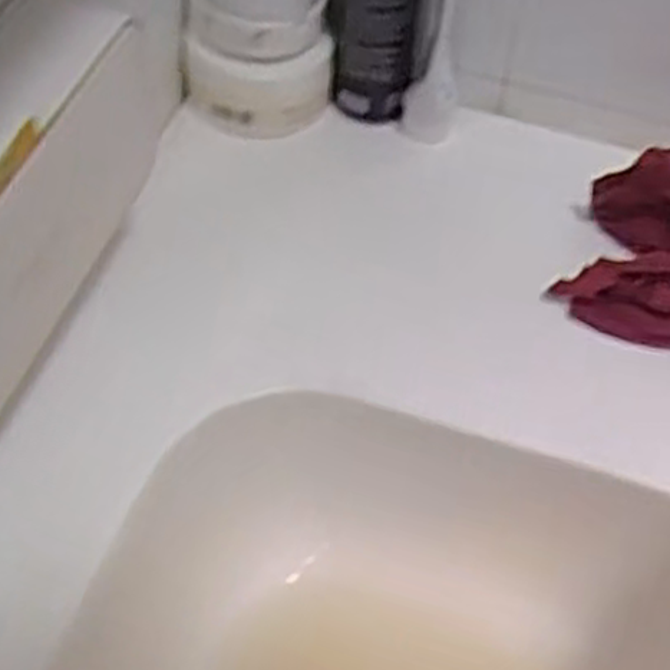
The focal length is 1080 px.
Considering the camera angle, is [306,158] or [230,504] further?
[306,158]

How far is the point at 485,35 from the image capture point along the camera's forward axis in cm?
71.1

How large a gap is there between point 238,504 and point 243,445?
0.122 feet

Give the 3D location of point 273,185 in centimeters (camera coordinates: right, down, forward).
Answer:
(-3.8, -9.2, 66.8)

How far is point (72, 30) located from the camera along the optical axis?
1.695ft

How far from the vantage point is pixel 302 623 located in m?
0.624

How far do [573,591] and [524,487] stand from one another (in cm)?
7.3

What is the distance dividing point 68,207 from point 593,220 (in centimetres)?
31.8

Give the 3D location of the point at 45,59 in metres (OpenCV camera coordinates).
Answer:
(-0.138, -0.131, 0.522)

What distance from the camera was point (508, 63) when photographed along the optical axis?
0.721 meters

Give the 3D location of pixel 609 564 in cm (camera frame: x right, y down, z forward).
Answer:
(15.2, 12.7, 59.0)

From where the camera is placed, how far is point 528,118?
2.442 ft

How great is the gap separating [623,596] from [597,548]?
33 mm

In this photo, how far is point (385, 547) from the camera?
0.611 meters

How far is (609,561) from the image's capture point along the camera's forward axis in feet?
1.934

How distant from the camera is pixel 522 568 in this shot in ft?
1.982

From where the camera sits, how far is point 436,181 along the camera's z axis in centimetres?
70.5

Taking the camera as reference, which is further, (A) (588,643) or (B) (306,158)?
(B) (306,158)

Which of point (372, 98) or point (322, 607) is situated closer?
point (322, 607)

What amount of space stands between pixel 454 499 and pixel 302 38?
29.9 centimetres

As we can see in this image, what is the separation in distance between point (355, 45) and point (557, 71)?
0.454 ft
